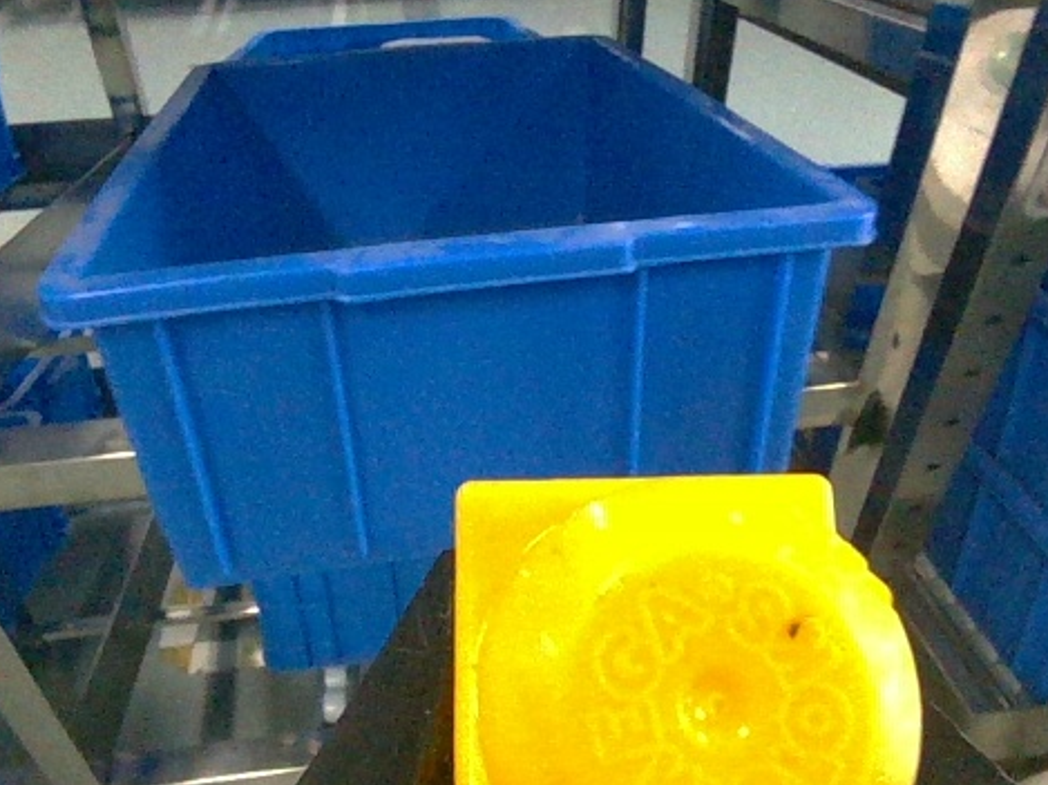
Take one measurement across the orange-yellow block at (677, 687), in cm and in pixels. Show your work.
Physical size ≈ 3.4 cm
Opposite edges: (454, 687), (919, 687)
Size in pixels = 919 - 454 = 465 px
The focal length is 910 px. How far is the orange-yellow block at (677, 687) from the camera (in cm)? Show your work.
Distance = focal length × physical size / size in pixels = 910 × 3.4 / 465 = 6.7 cm
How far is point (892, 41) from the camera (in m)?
0.762
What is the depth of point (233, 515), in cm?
42.1
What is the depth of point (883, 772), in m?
0.062
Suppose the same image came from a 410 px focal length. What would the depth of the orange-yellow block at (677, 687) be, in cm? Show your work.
Distance = focal length × physical size / size in pixels = 410 × 3.4 / 465 = 3.0 cm
